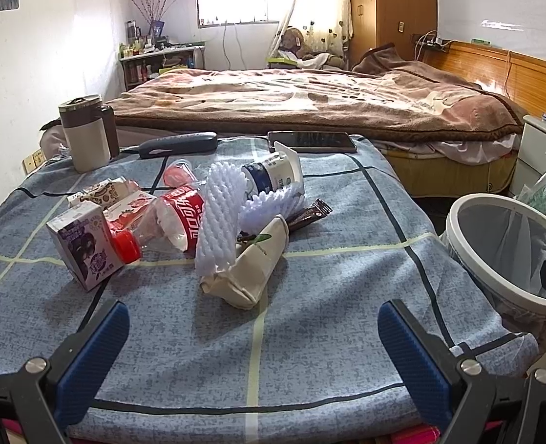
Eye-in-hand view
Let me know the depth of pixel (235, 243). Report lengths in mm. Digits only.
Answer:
235
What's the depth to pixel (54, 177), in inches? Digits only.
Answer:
17.0
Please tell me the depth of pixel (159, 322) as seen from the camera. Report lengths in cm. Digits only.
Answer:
22.1
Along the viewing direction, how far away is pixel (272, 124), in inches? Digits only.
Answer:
32.8
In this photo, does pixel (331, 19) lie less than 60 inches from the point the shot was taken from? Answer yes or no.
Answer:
No
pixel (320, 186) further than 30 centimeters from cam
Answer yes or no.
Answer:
Yes
